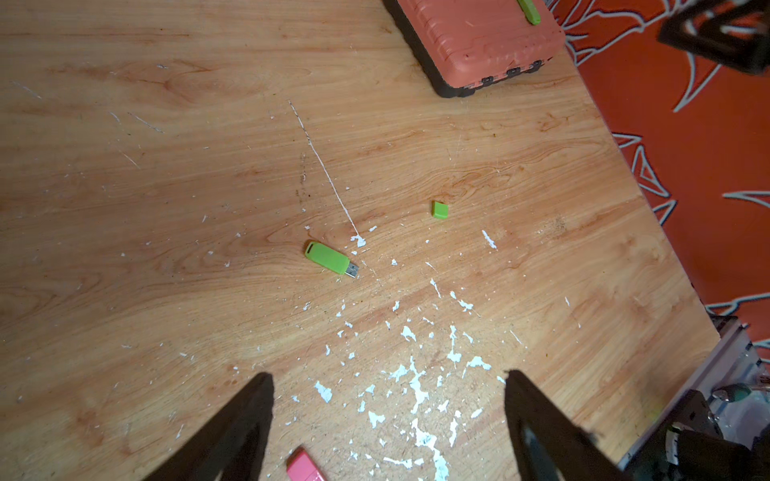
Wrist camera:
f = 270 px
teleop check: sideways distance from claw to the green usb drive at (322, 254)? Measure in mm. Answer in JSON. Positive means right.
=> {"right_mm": -68}
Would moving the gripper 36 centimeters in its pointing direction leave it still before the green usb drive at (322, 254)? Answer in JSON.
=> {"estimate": false}
